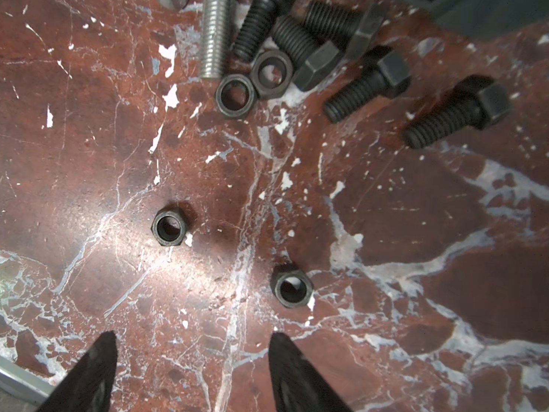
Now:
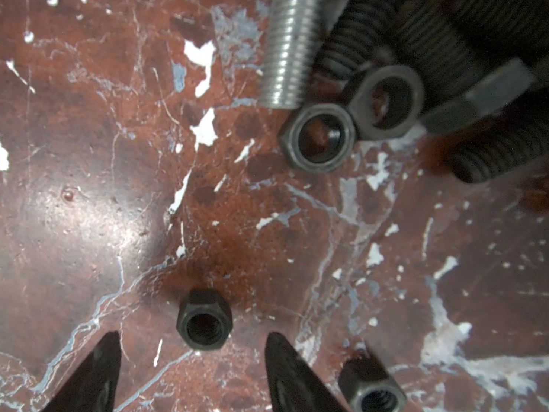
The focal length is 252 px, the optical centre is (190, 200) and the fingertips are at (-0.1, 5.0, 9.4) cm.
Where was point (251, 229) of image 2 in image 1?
[202, 163]
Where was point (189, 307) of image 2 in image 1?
[159, 214]
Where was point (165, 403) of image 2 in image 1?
[145, 303]
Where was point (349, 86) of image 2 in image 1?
[252, 65]
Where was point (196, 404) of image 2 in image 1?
[168, 304]
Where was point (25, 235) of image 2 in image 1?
[58, 170]
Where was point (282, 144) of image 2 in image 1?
[216, 103]
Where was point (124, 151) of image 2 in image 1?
[122, 113]
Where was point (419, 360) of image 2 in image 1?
[329, 266]
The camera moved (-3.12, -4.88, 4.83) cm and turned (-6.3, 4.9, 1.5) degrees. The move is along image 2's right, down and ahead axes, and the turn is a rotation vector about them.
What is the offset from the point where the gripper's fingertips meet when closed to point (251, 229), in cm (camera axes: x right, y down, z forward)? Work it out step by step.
Match in image 1: (202, 163)
Lens distortion: small
With the camera's turn undone = (202, 163) rotated by (6.3, -4.9, -1.5) degrees = (179, 134)
Parallax in y = 134 - 229 = -95 px
Pixels from centre = 134 - 200 = -66 px
Depth = (focal length * move down - pixels from centre * move ahead) / parallax = (252 * (-4.88) - (-66) * 4.83) / (-95) = (-1229.76 - (-318.78)) / (-95) = -910.98 / (-95) = 9.6 cm
Right of the camera = (x - centre x) * depth / focal length = (251 - 190) * 9.6 / 252 = 2.3 cm
Down from the camera = (y - centre y) * depth / focal length = (229 - 200) * 9.6 / 252 = 1.1 cm
From the fingertips = (right, down, depth) - fingertips = (2.3, 1.1, 9.6) - (-0.1, 5.0, 9.4) = (2.4, -3.9, 0.2) cm
Between the fingers? no
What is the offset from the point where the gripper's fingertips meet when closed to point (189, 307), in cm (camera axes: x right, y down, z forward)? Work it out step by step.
Match in image 1: (159, 214)
Lens distortion: small
With the camera's turn undone = (159, 214) rotated by (6.3, -4.9, -1.5) degrees = (137, 187)
Parallax in y = 187 - 307 = -120 px
Pixels from centre = 187 - 200 = -13 px
Depth = (focal length * move down - pixels from centre * move ahead) / parallax = (252 * (-4.88) - (-13) * 4.83) / (-120) = (-1229.76 - (-62.79)) / (-120) = -1166.97 / (-120) = 9.7 cm
Right of the camera ≈ 0.0 cm
Down from the camera ≈ 3.9 cm
From the fingertips = (right, down, depth) - fingertips = (0.0, 3.9, 9.7) - (-0.1, 5.0, 9.4) = (0.1, -1.1, 0.3) cm
Between the fingers? maybe
